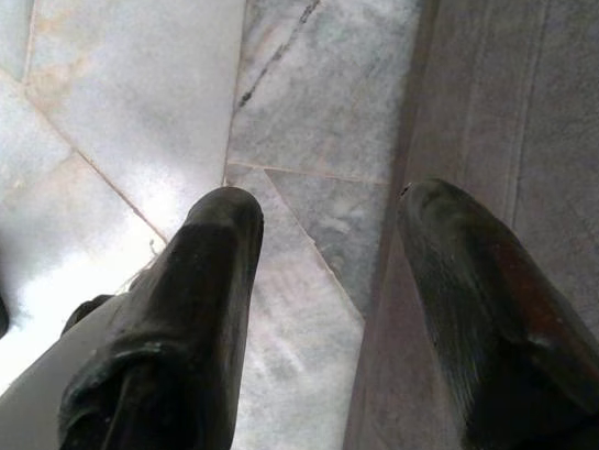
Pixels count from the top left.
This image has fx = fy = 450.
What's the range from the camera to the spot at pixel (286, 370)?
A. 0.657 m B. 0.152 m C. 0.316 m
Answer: A
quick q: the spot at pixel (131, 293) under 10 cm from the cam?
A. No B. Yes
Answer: B
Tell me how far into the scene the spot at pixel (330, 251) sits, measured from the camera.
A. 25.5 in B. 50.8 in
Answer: A
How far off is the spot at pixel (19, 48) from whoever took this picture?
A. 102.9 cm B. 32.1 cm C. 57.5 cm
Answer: C
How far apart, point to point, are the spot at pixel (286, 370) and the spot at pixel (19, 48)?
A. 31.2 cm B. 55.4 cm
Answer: B
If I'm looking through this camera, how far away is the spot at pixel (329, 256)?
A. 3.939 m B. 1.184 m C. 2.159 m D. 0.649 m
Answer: D
